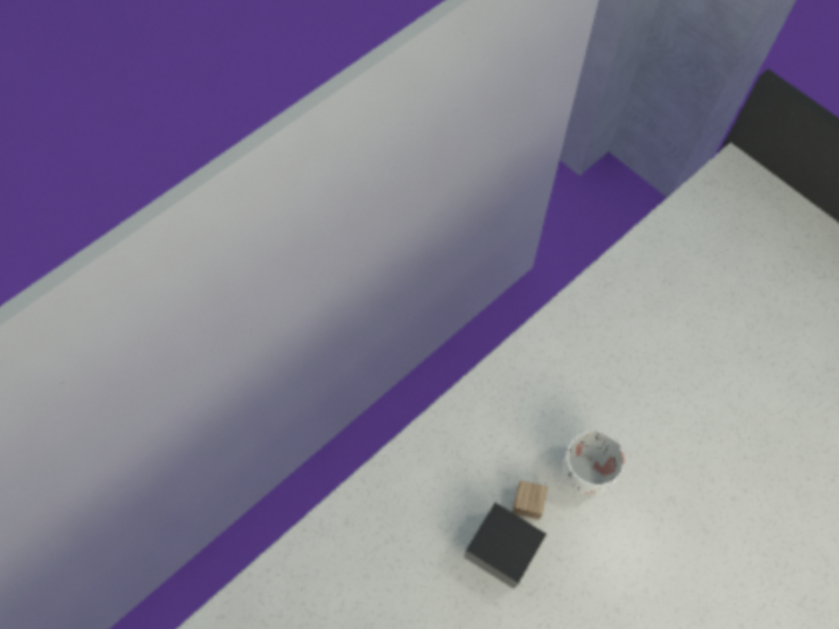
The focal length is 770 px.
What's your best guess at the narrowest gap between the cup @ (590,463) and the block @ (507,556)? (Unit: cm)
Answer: 7.3
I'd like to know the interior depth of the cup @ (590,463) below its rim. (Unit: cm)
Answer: 7.5
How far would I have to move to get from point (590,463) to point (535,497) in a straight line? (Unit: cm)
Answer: 10.3
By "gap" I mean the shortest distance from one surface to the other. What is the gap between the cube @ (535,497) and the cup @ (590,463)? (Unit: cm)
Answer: 2.6
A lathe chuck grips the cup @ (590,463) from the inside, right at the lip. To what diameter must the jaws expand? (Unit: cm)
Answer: 6.8
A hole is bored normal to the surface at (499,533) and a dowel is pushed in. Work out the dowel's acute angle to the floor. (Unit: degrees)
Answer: 90
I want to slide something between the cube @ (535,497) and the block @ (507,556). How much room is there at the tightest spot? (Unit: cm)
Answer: 1.1
